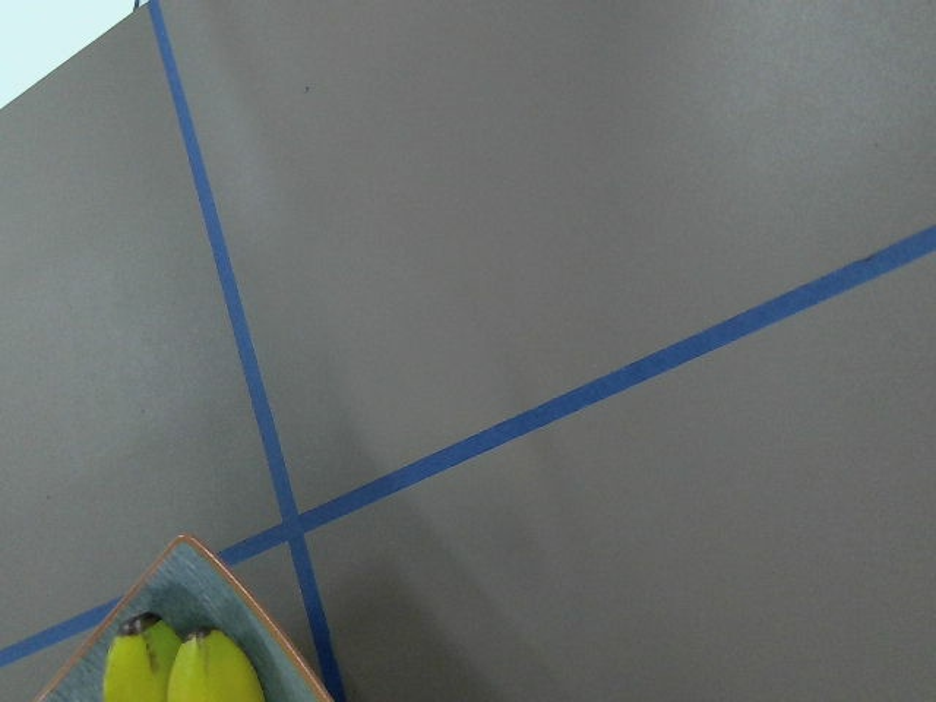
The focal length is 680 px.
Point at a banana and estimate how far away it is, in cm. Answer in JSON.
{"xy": [141, 654], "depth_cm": 29.5}
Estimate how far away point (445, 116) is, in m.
0.39
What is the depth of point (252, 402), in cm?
39.2
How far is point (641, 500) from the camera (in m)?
0.31
